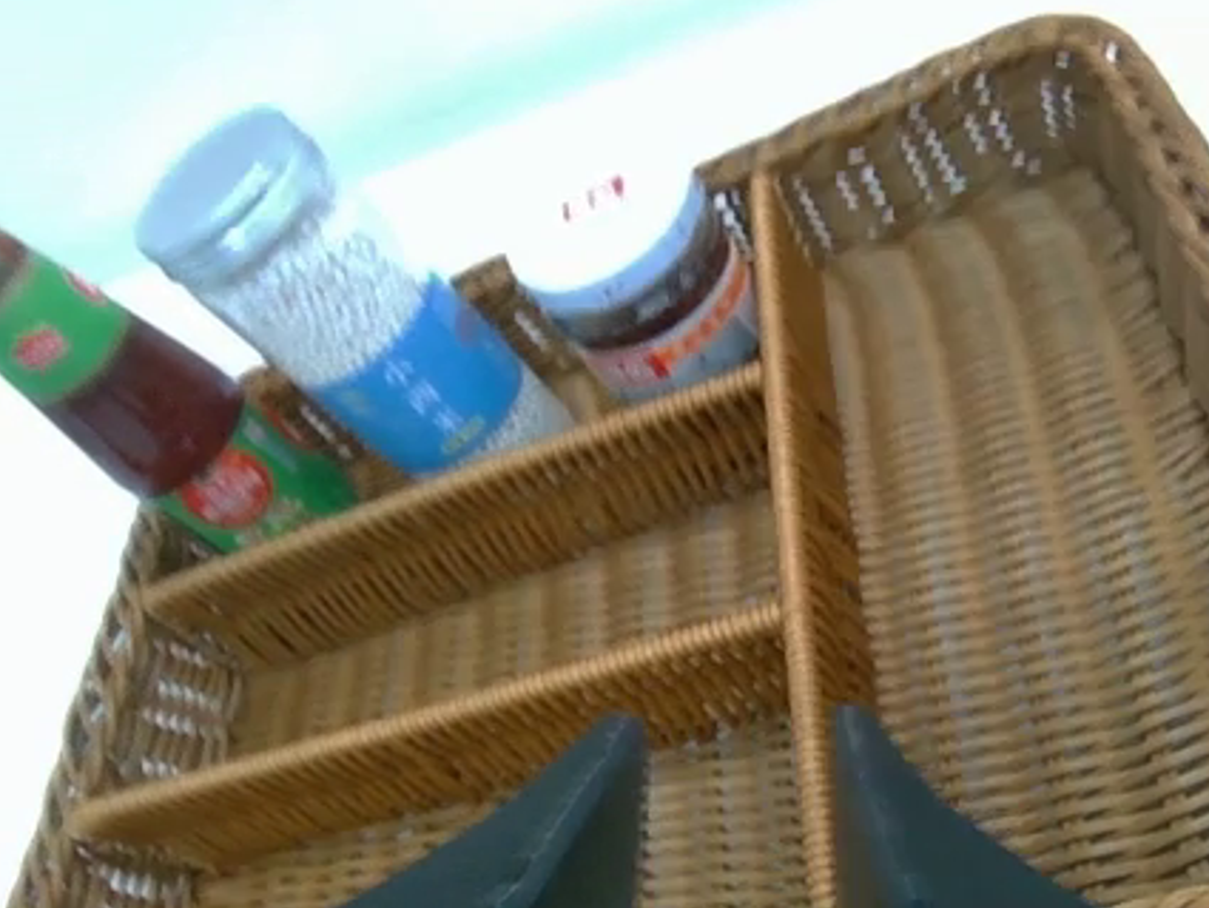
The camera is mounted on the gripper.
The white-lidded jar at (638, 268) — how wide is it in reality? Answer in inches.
around 2.2 in

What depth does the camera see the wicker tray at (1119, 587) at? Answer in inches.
around 11.9 in

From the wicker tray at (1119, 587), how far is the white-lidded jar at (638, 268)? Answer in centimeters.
around 15.9 cm

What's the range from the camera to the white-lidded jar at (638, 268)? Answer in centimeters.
around 31.3 cm

